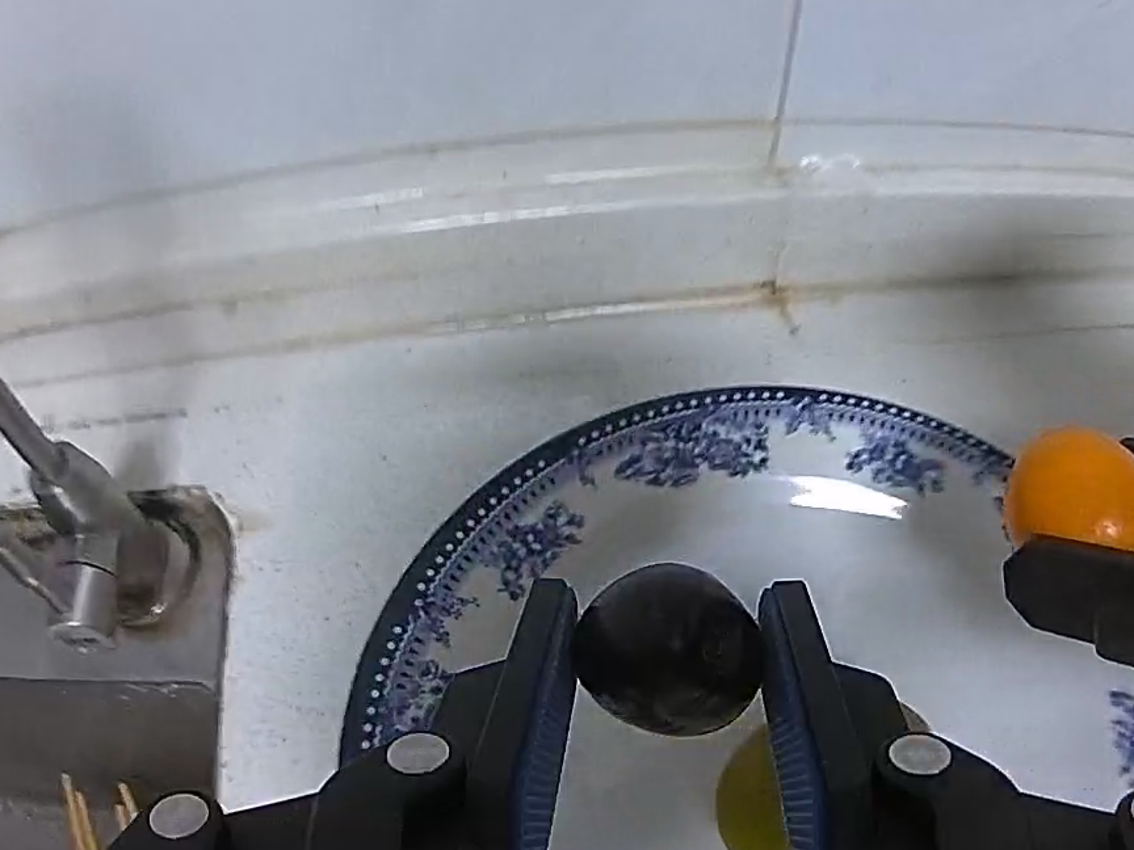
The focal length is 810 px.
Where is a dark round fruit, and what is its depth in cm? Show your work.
Position in the image: (664, 647)
Endpoints: (610, 713), (730, 593)
Size in pixels = √((730 - 610)² + (713 - 593)²) = 170 px
True size ≈ 2.5 cm
Depth = focal length × true size / size in pixels = 810 × 2.5 / 170 = 11.9 cm
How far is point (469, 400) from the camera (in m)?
0.251
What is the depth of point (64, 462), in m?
0.172
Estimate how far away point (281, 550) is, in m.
0.213
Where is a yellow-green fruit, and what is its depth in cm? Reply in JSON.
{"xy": [744, 802], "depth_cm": 14.4}
